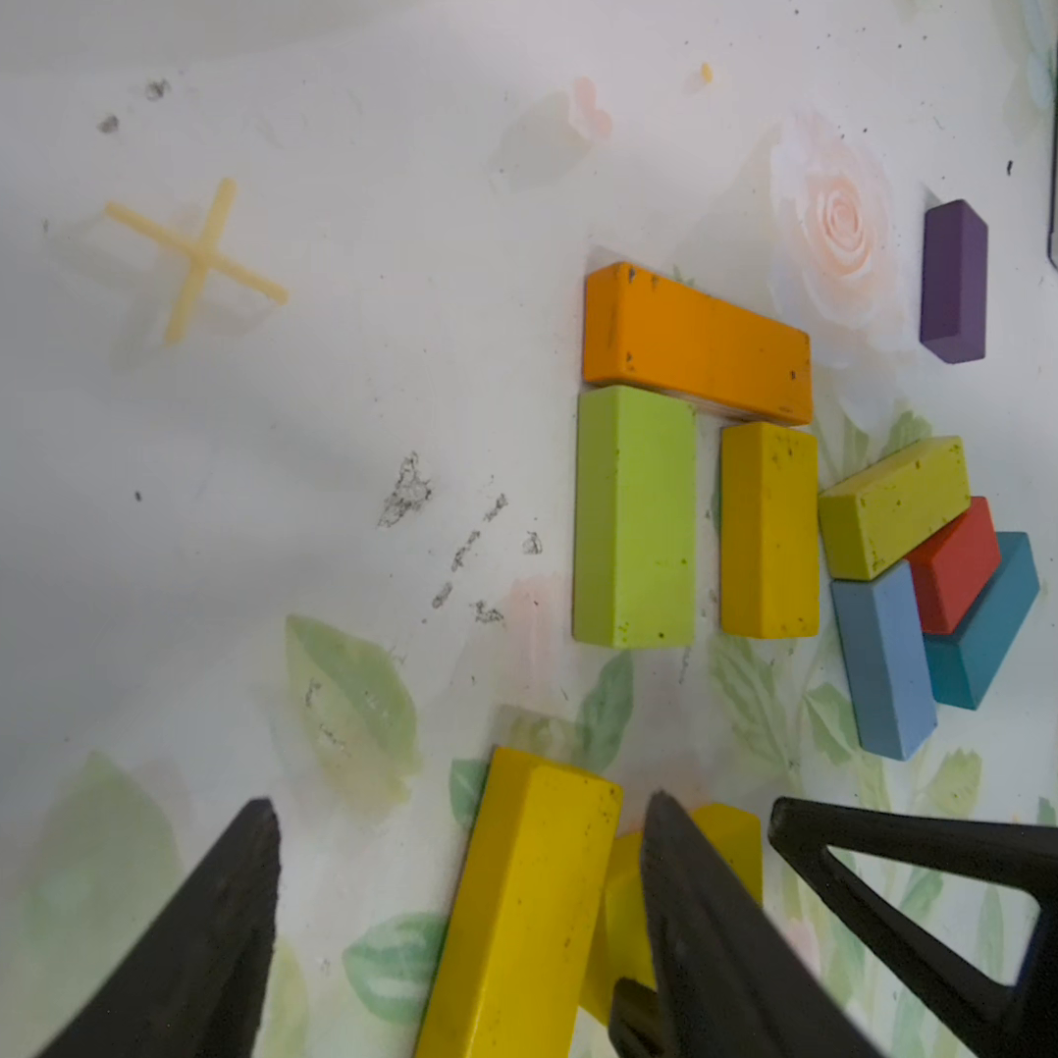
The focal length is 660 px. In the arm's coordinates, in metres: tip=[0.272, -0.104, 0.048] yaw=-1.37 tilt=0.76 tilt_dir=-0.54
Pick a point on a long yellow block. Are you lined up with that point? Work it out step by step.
Long yellow block: pixel (514, 914)
Going straight down, the gripper lands at: (348, 745)
Gap right in the image ≈ 0.032 m
Gap up in the image ≈ -0.034 m
Image right, in the arm's axes = (cos(yaw), sin(yaw)) = (cos(-1.37), sin(-1.37)) = (0.199, -0.980)
Image up, in the arm's axes = (-sin(yaw), cos(yaw)) = (0.980, 0.199)
Move = gap right × image right + gap up × image up = 0.032 × (0.199, -0.980) + (-0.034) × (0.980, 0.199) = (-0.027, -0.038) m
Target = tip + move = (0.272, -0.104) + (-0.027, -0.038) = (0.245, -0.142) m
Distance to move = √((-0.027)² + (-0.038)²) = 0.047 m
Lined up (within 0.02 m)? 0.047 ≥ 0.02, so no
